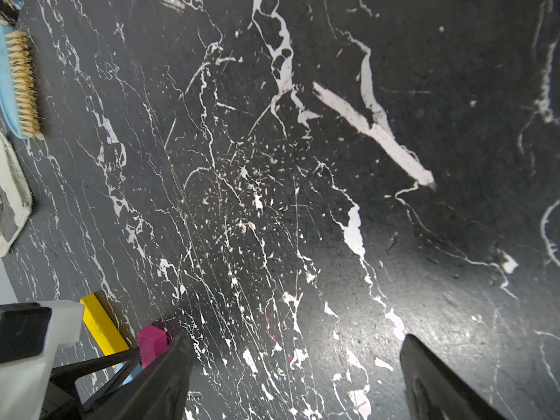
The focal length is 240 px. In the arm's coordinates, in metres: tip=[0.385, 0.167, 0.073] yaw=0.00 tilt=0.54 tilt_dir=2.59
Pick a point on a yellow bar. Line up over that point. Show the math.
Yellow bar: pixel (107, 337)
Going straight down, the gripper lands at: (343, 281)
Gap right in the picture ≈ -0.285 m
Gap up in the picture ≈ -0.126 m
Picture right, in the arm's axes = (cos(yaw), sin(yaw)) = (cos(0.00), sin(0.00)) = (1.000, 0.000)
Picture up, in the arm's axes = (-sin(yaw), cos(yaw)) = (0.000, 1.000)
Move = gap right · picture right + gap up · picture up = -0.285 · (1.000, 0.000) + (-0.126) · (0.000, 1.000) = (-0.285, -0.126) m
Target = tip + move = (0.385, 0.167) + (-0.285, -0.126) = (0.100, 0.041) m
Distance to move = √((-0.285)² + (-0.126)²) = 0.312 m
Lined up already (within 0.02 m)? 0.312 ≥ 0.02, so no
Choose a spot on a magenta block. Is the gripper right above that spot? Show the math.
Magenta block: pixel (152, 337)
Going straight down, the gripper lands at: (343, 281)
Gap right in the picture ≈ -0.194 m
Gap up in the picture ≈ -0.096 m
Picture right, in the arm's axes = (cos(yaw), sin(yaw)) = (cos(0.00), sin(0.00)) = (1.000, 0.000)
Picture up, in the arm's axes = (-sin(yaw), cos(yaw)) = (0.000, 1.000)
Move = gap right · picture right + gap up · picture up = -0.194 · (1.000, 0.000) + (-0.096) · (0.000, 1.000) = (-0.194, -0.096) m
Target = tip + move = (0.385, 0.167) + (-0.194, -0.096) = (0.191, 0.071) m
Distance to move = √((-0.194)² + (-0.096)²) = 0.216 m
Lined up (within 0.02 m)? 0.216 ≥ 0.02, so no
